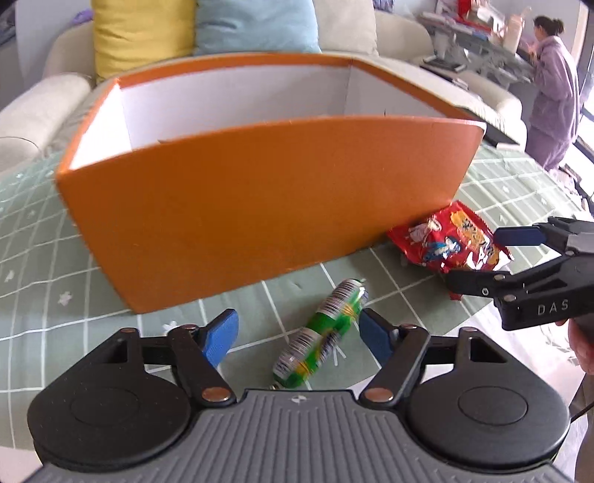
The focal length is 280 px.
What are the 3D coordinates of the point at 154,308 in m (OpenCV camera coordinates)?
(-0.098, 0.041, 0.167)

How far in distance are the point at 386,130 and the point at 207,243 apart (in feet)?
0.386

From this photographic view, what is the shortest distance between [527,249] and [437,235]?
174 mm

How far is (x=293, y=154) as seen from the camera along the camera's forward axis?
0.128m

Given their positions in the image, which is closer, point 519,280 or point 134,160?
point 134,160

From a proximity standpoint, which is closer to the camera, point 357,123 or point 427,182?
point 357,123

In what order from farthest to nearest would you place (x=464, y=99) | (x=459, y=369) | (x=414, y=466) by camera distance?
(x=464, y=99), (x=459, y=369), (x=414, y=466)

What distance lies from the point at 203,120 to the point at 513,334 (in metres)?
0.385

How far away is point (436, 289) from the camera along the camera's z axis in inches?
8.11

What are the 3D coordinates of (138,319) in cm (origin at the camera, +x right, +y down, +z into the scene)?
(-11.1, 4.9, 16.5)

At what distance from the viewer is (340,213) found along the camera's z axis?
0.177 meters

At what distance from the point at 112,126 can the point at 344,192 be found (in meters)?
0.203

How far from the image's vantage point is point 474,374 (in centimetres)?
6.0

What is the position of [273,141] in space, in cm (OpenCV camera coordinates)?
(-1.1, -4.8, 11.8)

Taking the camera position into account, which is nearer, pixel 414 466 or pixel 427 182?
pixel 414 466

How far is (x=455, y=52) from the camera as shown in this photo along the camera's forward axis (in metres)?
1.206

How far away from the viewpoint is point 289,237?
6.78 inches

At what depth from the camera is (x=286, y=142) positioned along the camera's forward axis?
0.396 ft

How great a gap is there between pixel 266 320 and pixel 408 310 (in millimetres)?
103

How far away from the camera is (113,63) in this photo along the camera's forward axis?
61.5 centimetres

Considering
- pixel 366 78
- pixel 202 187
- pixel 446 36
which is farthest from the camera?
pixel 446 36

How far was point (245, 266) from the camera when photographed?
17.5 centimetres

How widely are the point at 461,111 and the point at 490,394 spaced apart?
23.8cm
